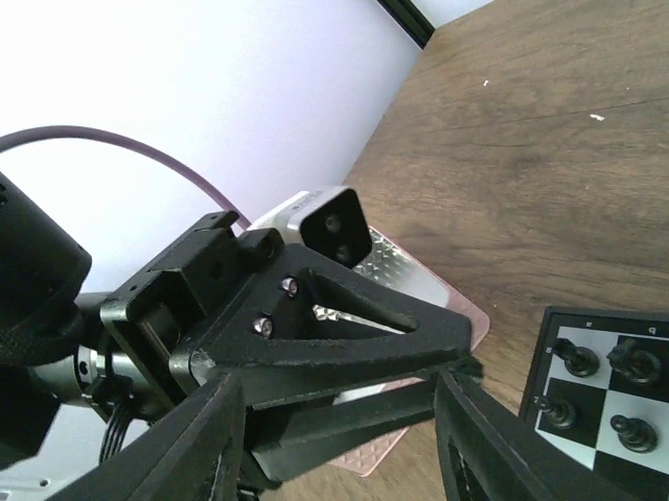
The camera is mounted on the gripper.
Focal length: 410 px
The surface at column 480, row 349 has a depth from the camera of 0.311m.
The depth of the surface at column 171, row 350 is 0.133m.
Between the surface at column 285, row 323 and the surface at column 76, row 230, the lens is nearest to the surface at column 285, row 323.
Of the surface at column 603, row 50 and the surface at column 609, row 194, the more distant from the viewpoint is the surface at column 603, row 50.
The surface at column 442, row 136 is at a depth of 0.505m.
The direct distance between the surface at column 76, row 230 and the surface at column 442, row 136 works out to 0.521m.
